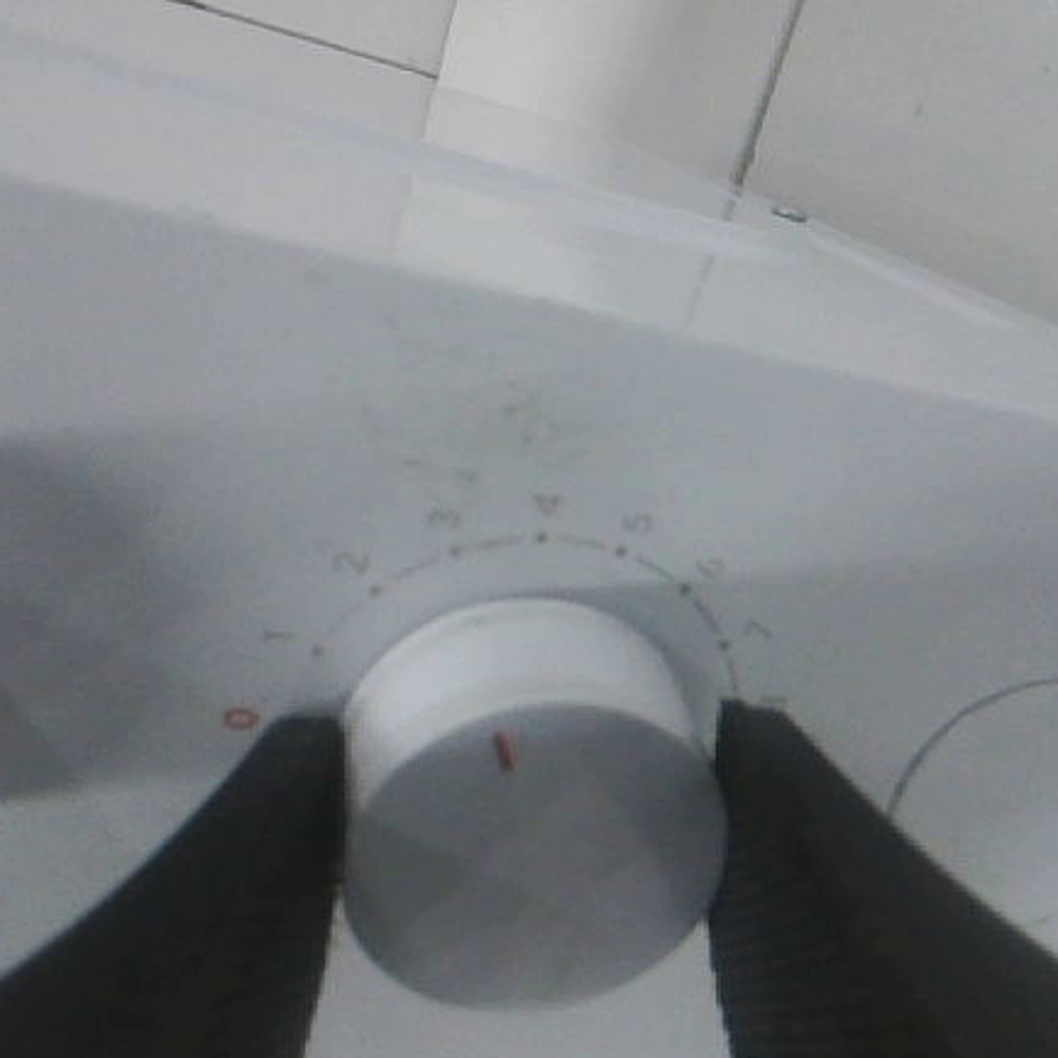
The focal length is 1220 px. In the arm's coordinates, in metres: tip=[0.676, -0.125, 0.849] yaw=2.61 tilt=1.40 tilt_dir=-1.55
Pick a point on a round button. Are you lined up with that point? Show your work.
Round button: at (1032, 805)
Going straight down, the gripper lands at: (520, 815)
Error right in the image ≈ 0.000 m
Error up in the image ≈ 0.010 m
Image right, in the arm's axes = (cos(yaw), sin(yaw)) = (cos(2.61), sin(2.61)) = (-0.862, 0.507)
Image up, in the arm's axes = (-sin(yaw), cos(yaw)) = (-0.507, -0.862)
Move = error right * image right + error up * image up = 0.000 * (-0.862, 0.507) + 0.010 * (-0.507, -0.862) = (-0.005, -0.009) m
New position = tip + move = (0.676, -0.125) + (-0.005, -0.009) = (0.671, -0.134) m
Length of the move = sqrt((-0.005)^2 + (-0.009)^2) = 0.010 m
Lined up (within 0.02 m)? 0.010 < 0.02, so yes
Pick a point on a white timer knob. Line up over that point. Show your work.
White timer knob: at (524, 814)
Going straight down, the gripper lands at: (520, 815)
Error right in the image ≈ 0.012 m
Error up in the image ≈ -0.005 m
Image right, in the arm's axes = (cos(yaw), sin(yaw)) = (cos(2.61), sin(2.61)) = (-0.862, 0.507)
Image up, in the arm's axes = (-sin(yaw), cos(yaw)) = (-0.507, -0.862)
Move = error right * image right + error up * image up = 0.012 * (-0.862, 0.507) + (-0.005) * (-0.507, -0.862) = (-0.008, 0.010) m
New position = tip + move = (0.676, -0.125) + (-0.008, 0.010) = (0.668, -0.115) m
Length of the move = sqrt((-0.008)^2 + 0.010^2) = 0.013 m
Lined up before moving (within 0.02 m)? 0.013 < 0.02, so yes
